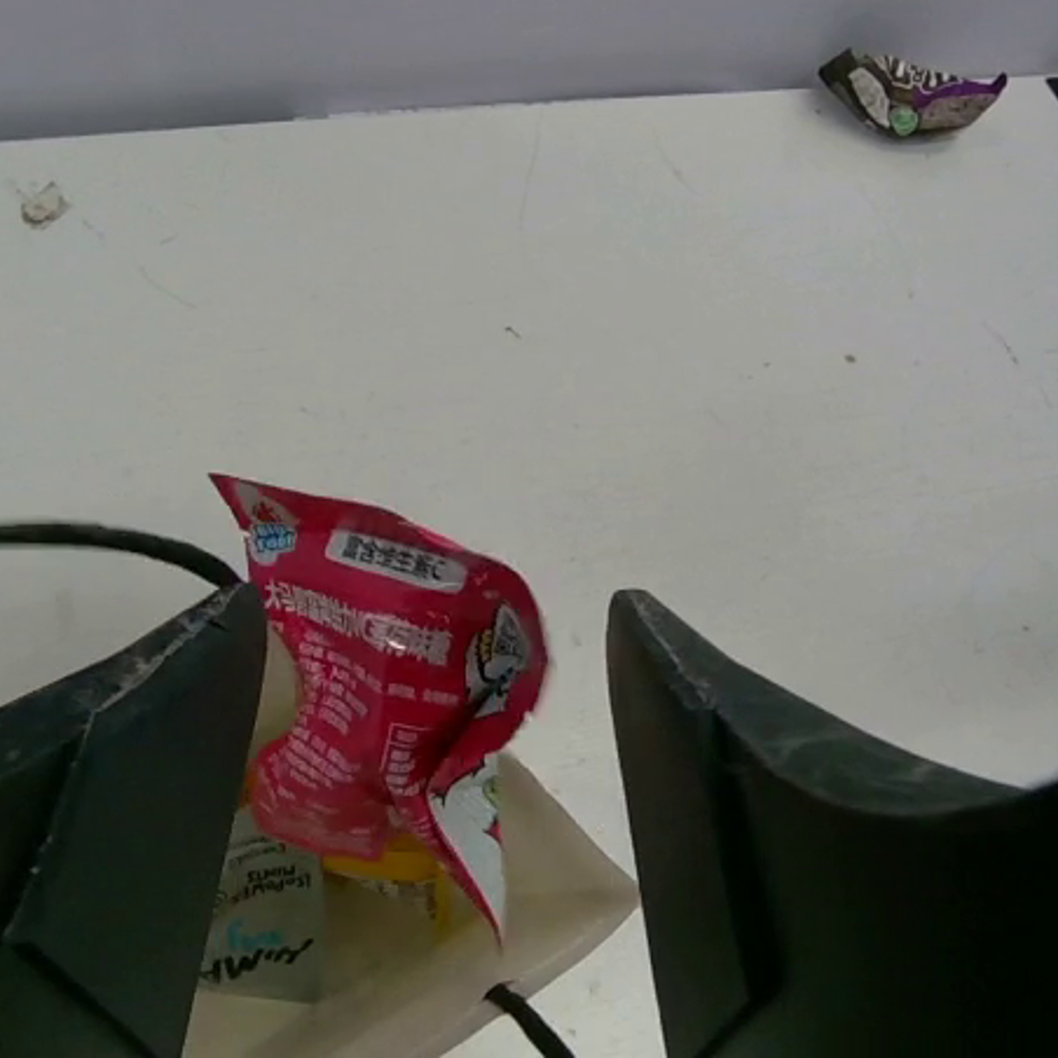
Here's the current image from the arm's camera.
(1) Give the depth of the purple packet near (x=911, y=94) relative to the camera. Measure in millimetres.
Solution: around 605 millimetres
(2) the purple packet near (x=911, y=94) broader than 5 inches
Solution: no
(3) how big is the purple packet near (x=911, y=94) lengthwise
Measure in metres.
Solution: around 0.104 metres
